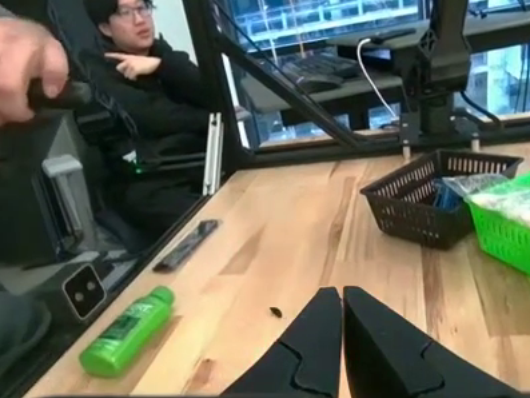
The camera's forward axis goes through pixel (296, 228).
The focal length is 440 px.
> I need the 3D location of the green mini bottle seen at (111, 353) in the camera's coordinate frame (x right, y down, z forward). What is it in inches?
-6.0, 3.8, 13.5
